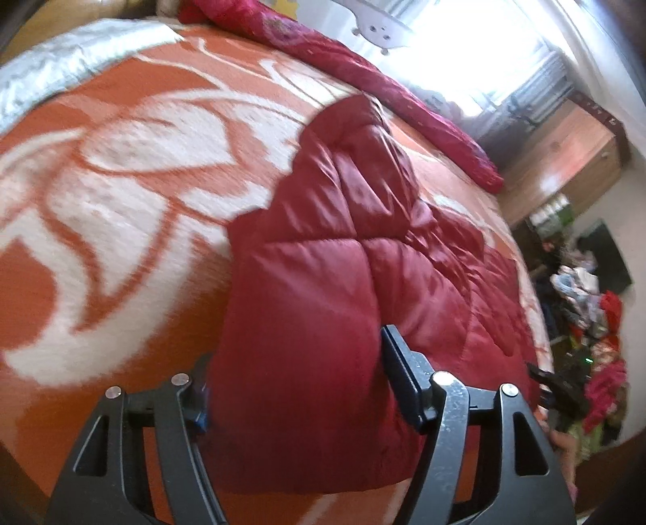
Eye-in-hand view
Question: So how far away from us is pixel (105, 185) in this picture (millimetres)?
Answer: 174

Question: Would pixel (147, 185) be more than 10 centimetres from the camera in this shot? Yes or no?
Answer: yes

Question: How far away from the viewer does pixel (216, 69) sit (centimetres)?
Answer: 39.0

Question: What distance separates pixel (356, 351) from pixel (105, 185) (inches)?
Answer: 10.3

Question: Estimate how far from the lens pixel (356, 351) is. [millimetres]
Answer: 105

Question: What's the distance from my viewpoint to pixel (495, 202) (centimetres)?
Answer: 105.3

